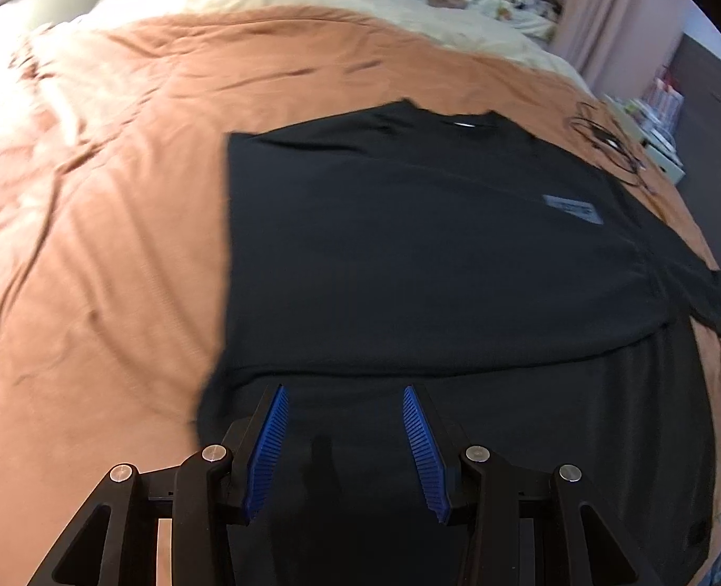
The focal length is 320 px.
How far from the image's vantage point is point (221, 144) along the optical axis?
310 millimetres

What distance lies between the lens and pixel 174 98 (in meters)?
0.368

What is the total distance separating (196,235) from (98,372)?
0.439ft

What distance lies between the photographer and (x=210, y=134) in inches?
12.58

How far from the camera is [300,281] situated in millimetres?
221

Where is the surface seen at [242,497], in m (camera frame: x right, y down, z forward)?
(-0.027, 0.047, 0.061)

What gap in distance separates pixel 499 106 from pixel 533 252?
0.333 m

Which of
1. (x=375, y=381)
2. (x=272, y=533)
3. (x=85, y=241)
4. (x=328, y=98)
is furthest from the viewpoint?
(x=328, y=98)

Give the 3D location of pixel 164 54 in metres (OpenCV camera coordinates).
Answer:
(-0.378, -0.486, 0.431)

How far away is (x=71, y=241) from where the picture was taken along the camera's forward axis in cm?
21.8

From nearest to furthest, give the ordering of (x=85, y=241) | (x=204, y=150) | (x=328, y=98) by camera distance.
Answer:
(x=85, y=241), (x=204, y=150), (x=328, y=98)

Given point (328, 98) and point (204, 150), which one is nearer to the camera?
point (204, 150)

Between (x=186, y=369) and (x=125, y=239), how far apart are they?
142 millimetres

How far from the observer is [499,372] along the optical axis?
0.204 m

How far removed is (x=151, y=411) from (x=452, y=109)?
1.639 ft

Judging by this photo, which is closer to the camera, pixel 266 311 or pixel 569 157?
pixel 266 311

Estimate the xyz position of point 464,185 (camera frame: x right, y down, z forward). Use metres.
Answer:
(0.107, -0.110, 0.310)

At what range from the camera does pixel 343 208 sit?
265 mm

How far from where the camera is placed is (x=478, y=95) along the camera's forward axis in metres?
0.456

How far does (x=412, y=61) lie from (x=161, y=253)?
54.0 cm

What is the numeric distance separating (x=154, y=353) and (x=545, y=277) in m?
0.316

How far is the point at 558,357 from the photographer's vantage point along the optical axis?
213 millimetres
